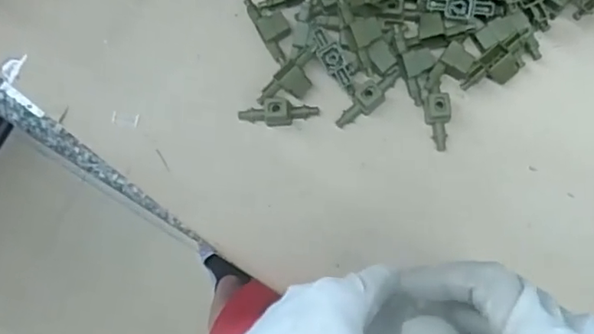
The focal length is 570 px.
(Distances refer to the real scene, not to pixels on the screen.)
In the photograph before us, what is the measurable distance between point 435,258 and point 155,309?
889 mm

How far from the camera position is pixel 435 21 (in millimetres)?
477

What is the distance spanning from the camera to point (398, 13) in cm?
48.1

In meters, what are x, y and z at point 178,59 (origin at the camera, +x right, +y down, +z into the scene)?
(-0.107, -0.097, 0.517)

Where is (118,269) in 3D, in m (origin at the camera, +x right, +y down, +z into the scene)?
(-0.385, 0.220, 1.232)

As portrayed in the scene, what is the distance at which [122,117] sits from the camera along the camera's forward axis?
0.515m

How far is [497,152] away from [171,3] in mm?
318

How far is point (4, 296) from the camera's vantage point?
1210 millimetres

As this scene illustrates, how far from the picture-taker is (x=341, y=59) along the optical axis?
0.486m

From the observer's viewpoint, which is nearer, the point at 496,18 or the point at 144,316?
the point at 496,18

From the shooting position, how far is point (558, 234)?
0.468m

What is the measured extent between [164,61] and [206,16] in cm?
5.5

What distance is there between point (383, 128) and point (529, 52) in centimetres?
13.5

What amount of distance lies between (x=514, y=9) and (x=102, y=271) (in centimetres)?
102.5

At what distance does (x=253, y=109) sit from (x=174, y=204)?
0.108 m

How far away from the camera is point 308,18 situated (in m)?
0.494

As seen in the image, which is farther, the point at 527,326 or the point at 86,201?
the point at 86,201

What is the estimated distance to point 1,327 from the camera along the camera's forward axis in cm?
119.9

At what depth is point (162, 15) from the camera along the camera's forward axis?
0.528 meters

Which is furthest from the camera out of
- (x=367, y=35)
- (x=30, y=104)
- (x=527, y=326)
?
(x=30, y=104)

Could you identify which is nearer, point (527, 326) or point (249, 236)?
point (527, 326)

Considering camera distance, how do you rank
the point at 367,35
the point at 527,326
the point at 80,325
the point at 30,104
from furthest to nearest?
the point at 80,325, the point at 30,104, the point at 367,35, the point at 527,326

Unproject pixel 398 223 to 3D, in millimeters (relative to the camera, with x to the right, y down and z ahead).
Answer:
(87, 48, 490)
